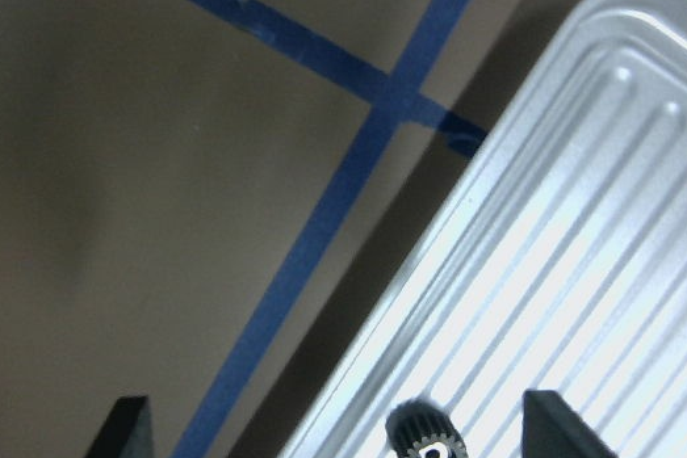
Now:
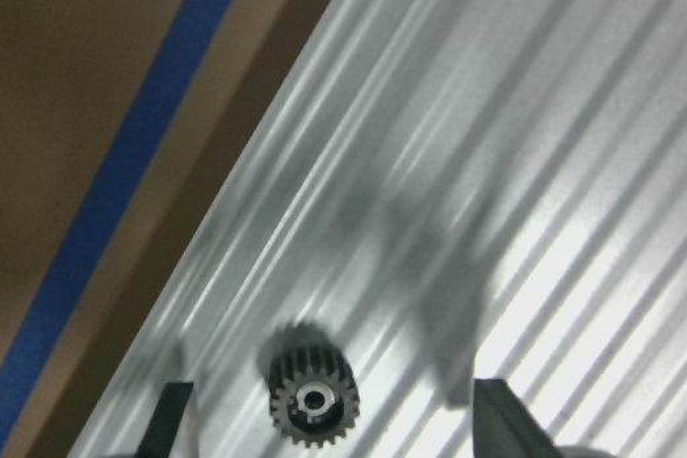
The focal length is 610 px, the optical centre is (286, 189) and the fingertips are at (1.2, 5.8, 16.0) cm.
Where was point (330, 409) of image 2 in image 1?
out of view
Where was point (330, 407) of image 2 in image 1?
out of view
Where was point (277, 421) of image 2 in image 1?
out of view
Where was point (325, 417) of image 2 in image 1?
out of view
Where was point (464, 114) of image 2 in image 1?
[546, 247]
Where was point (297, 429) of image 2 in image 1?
out of view
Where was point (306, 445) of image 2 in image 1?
out of view
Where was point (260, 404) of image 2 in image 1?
[386, 457]
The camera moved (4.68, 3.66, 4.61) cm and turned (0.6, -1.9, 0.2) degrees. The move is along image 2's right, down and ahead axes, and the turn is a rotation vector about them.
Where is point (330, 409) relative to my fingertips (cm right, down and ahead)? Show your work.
Same point in image 1: out of view, so can't triangulate
Depth ≈ 14.6 cm
Right of the camera = (x - centre x) · depth / focal length = (330 - 286) · 14.6 / 610 = 1.1 cm
Down from the camera = (y - centre y) · depth / focal length = (409 - 189) · 14.6 / 610 = 5.3 cm
Offset = (right, down, depth) - fingertips = (1.1, 5.3, 14.6) - (1.2, 5.8, 16.0) = (-0.1, -0.5, -1.4) cm
If I closed now, would that point be between the fingertips? yes
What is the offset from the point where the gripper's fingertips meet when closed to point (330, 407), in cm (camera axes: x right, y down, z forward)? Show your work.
Same point in image 1: out of view, so can't triangulate
Depth ≈ 14.6 cm
Right of the camera = (x - centre x) · depth / focal length = (330 - 286) · 14.6 / 610 = 1.1 cm
Down from the camera = (y - centre y) · depth / focal length = (407 - 189) · 14.6 / 610 = 5.2 cm
Offset = (right, down, depth) - fingertips = (1.1, 5.2, 14.6) - (1.2, 5.8, 16.0) = (-0.1, -0.6, -1.4) cm
If I closed now, would that point be between the fingertips? yes
